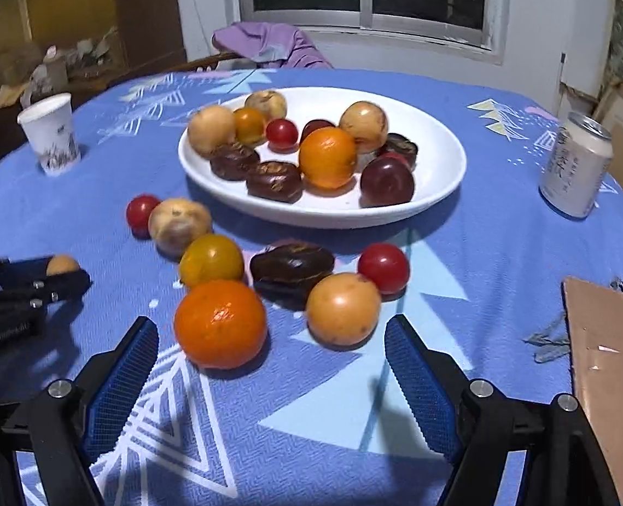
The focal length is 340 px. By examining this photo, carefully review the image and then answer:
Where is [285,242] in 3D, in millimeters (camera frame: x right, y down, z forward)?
(-18, -7, 231)

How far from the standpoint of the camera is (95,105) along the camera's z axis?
1.558ft

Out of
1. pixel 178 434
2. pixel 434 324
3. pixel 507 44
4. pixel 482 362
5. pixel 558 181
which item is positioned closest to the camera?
pixel 178 434

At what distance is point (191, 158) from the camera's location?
26.1cm

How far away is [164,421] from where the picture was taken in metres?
0.14

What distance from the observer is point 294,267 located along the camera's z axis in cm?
17.6

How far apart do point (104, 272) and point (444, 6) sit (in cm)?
151.5

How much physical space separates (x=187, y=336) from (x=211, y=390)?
3.3 centimetres

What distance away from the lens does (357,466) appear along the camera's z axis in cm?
12.8

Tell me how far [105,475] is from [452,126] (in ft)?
1.57

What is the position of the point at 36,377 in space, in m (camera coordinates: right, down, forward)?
(-0.160, 0.079, 0.141)

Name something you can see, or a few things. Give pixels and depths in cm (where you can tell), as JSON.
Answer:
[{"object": "tan fruit", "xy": [343, 309], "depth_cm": 16.3}, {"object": "loose orange", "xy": [220, 324], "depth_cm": 14.3}, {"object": "white oval dish", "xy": [435, 186]}]

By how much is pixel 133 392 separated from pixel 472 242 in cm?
23.6

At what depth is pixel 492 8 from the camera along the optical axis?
3.186 ft

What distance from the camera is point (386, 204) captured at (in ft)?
0.75

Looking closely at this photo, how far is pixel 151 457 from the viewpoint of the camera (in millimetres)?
125

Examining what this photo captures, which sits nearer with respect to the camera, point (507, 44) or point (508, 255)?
point (508, 255)

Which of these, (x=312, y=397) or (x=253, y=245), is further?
(x=253, y=245)
